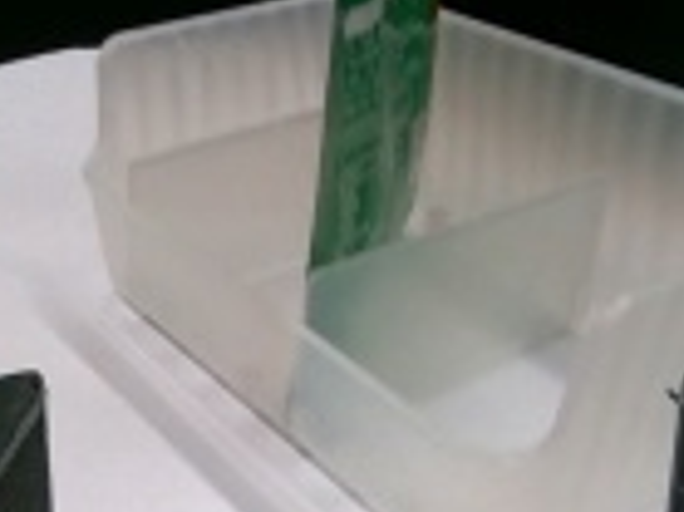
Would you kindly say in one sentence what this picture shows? The picture shows a slim green packet standing in a divided, translucent plastic container on a white surface.
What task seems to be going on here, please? Possibly placing or picking a green packet
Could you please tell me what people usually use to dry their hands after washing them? A towel
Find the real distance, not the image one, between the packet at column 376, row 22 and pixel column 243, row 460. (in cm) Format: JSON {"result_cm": 13.5}
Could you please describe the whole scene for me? A translucent, frosted plastic container with a divider inside sits on a white surface. A narrow green packet with pale markings stands upright in it, reaching past the top of the picture. The background is black, and dark shapes, probably parts of a gripper, show at the lower left and right edges.
